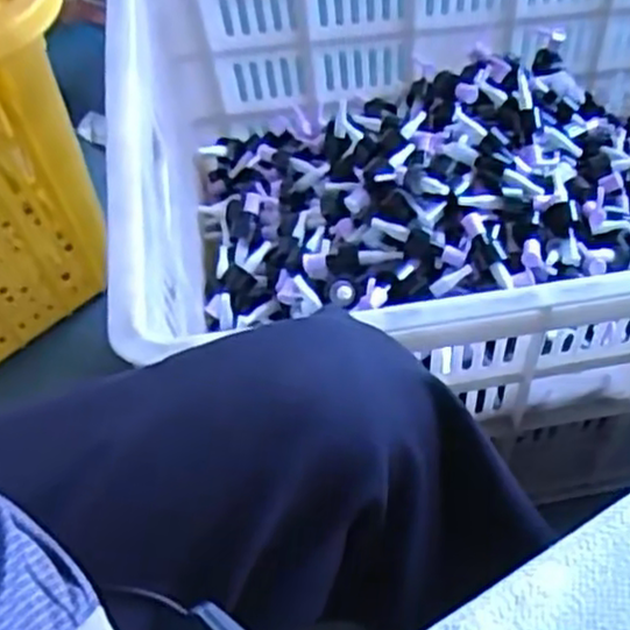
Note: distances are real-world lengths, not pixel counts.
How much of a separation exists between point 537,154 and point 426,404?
0.424 meters

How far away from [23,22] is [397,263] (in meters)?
0.377

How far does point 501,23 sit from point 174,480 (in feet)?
2.165

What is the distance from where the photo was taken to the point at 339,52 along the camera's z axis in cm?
87.5

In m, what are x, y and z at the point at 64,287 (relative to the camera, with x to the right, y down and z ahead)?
(-0.299, -0.031, 1.044)

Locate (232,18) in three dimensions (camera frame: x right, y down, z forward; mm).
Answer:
(-76, -293, 833)

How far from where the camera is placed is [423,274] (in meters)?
0.724

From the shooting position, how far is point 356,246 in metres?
0.742

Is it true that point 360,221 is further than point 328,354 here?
Yes

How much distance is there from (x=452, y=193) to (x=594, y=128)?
0.658 ft

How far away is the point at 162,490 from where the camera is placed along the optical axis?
39.6cm

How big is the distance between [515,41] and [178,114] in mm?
379

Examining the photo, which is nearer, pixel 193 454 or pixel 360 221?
pixel 193 454

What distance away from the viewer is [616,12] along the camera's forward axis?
87.0cm

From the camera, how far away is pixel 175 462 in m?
0.398

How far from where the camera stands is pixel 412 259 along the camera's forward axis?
71.3 centimetres

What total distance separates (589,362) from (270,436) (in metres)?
0.326

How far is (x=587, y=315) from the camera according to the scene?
1.772 feet

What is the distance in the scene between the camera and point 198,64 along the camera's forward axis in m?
0.879

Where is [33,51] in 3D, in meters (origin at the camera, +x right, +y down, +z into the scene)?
(-0.245, -0.233, 0.780)
